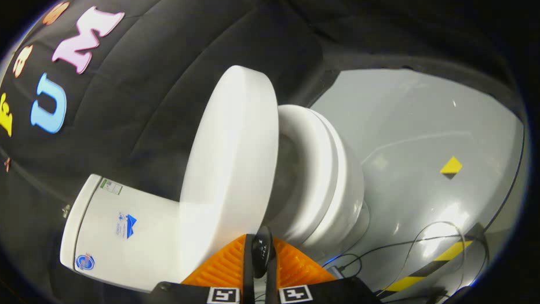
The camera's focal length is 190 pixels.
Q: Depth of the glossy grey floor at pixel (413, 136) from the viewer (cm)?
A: ~40.9 centimeters
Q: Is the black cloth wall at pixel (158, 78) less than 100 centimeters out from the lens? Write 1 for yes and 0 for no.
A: 1
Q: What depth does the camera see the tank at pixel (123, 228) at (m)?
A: ~0.324 meters
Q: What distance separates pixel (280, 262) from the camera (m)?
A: ~0.097 meters
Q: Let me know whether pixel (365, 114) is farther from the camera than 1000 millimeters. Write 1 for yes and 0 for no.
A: 0
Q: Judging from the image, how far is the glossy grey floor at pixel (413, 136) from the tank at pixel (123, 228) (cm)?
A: ~79.8 centimeters
